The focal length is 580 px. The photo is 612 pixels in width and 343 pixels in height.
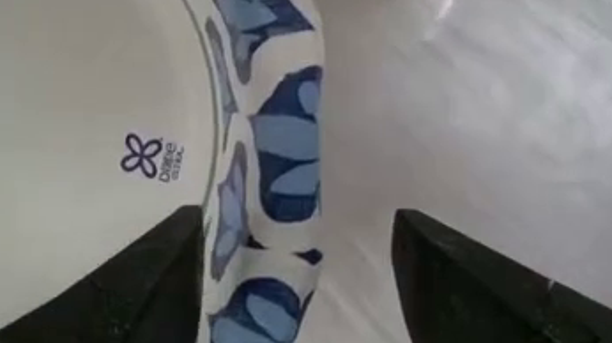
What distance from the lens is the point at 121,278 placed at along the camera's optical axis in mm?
74

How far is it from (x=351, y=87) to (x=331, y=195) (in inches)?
1.18

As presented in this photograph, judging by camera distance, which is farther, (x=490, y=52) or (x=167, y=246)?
(x=490, y=52)

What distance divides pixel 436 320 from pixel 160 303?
0.041 m

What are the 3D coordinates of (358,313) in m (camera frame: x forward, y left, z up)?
(0.162, -0.014, -0.039)

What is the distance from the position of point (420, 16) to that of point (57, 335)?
122mm

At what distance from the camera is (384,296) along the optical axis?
16.0 centimetres

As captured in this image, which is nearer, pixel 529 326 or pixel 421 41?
pixel 529 326

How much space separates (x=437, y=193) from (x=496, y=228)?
1.7 cm

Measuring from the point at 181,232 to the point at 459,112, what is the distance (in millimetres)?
89

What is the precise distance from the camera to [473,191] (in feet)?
0.505

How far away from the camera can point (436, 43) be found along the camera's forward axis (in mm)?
151

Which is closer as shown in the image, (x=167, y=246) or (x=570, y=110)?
(x=167, y=246)

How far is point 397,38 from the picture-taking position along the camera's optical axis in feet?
0.501

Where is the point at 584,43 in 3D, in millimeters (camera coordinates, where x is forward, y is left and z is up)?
(146, -68, 32)

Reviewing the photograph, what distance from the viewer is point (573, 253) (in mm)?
152

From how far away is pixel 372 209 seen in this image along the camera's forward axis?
6.24 inches

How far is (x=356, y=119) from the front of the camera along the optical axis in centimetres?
15.7

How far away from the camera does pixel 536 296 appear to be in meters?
0.073

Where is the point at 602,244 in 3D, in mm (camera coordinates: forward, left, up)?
(151, -72, -18)
